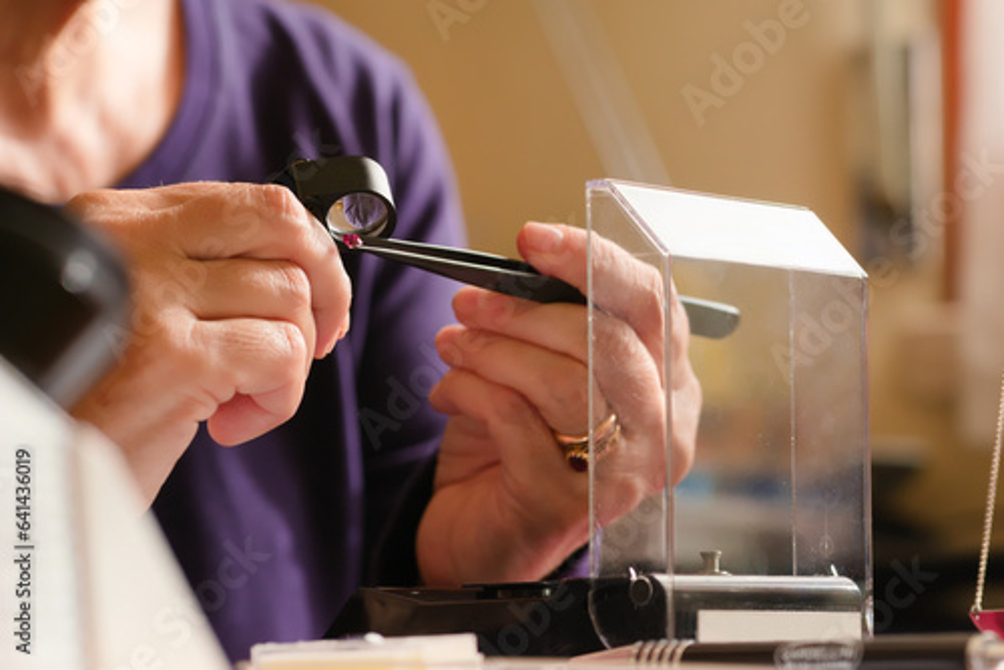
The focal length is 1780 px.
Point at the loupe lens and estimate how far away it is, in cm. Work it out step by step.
Position in the image: (358, 213)
Edge pixels: (328, 217), (388, 211)
Size in pixels = sqrt((388 - 328)^2 + (217 - 211)^2) = 60 px
Real size ≈ 2.0 cm
Distance = focal length * real size / size in pixels = 1780 * 2.0 / 60 = 59.3 cm
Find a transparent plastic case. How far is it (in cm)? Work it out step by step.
Position in the image: (747, 422)
Edge pixels: (719, 197), (764, 634)
Size in pixels = sqrt((764 - 719)^2 + (634 - 197)^2) = 439 px
Real size ≈ 14.1 cm
Distance = focal length * real size / size in pixels = 1780 * 14.1 / 439 = 57.2 cm
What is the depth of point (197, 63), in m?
0.819
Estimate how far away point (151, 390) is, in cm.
53.9
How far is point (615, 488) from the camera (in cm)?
56.1
